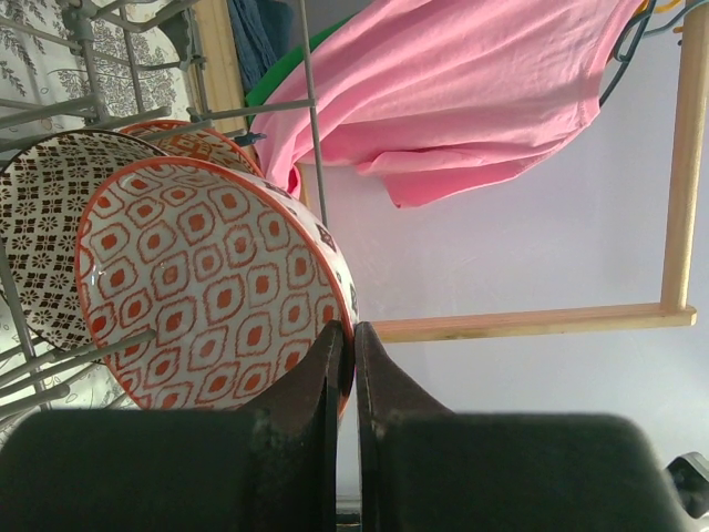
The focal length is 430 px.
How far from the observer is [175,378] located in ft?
0.574

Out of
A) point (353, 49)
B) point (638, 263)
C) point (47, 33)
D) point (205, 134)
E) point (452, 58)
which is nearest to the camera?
point (205, 134)

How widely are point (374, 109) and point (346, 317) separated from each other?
49.3 cm

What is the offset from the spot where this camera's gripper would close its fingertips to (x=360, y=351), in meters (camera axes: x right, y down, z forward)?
(0.005, 0.002, -0.039)

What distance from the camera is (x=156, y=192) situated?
162 mm

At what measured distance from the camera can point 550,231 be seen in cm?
68.3

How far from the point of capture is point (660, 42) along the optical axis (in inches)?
22.94

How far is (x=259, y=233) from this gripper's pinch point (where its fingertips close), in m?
0.050

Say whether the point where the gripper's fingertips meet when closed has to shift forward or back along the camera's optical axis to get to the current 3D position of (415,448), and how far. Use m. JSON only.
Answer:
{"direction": "back", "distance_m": 0.117}

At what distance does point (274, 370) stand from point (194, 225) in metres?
0.066

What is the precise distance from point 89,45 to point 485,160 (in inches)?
19.85

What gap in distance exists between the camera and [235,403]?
0.171 metres

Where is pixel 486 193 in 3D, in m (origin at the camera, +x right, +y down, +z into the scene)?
(0.205, -0.123, 0.679)

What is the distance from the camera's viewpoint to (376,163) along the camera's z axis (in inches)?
24.67

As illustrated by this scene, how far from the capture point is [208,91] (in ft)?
1.490

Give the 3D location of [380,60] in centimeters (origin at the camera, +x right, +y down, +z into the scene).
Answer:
(2.3, -21.0, 42.5)

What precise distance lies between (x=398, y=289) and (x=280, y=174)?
0.341 metres

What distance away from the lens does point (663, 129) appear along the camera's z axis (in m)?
0.617

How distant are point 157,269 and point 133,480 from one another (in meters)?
0.162

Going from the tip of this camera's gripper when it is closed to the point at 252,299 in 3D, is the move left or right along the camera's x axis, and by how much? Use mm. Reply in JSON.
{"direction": "left", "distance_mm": 39}

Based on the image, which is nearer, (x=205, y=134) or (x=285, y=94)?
(x=205, y=134)

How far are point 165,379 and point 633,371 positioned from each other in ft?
2.668

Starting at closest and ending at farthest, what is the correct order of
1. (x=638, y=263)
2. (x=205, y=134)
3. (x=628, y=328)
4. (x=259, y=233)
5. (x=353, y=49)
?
(x=259, y=233), (x=205, y=134), (x=353, y=49), (x=628, y=328), (x=638, y=263)

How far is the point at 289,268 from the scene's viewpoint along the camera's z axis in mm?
165

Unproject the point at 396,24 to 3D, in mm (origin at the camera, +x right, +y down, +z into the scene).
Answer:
(37, -234, 405)

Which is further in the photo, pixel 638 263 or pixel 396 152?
pixel 638 263

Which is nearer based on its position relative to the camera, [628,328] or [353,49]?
[353,49]
